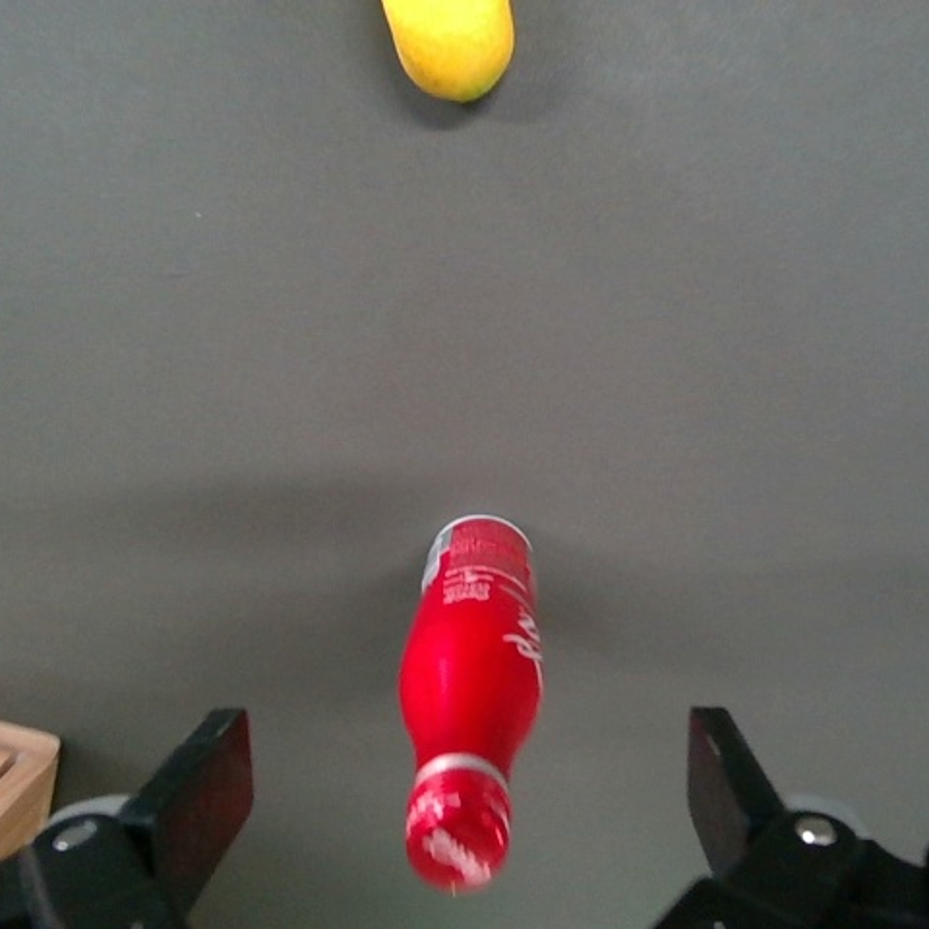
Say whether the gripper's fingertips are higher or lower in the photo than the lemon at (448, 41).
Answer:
lower
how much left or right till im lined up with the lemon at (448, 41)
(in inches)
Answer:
0.5 in to the left
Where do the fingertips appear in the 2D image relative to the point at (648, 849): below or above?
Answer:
above
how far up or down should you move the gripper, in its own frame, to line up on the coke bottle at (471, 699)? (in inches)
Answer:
0.8 in down
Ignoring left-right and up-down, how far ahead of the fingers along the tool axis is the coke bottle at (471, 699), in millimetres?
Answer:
54 mm
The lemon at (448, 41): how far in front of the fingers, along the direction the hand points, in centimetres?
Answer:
13.8 cm
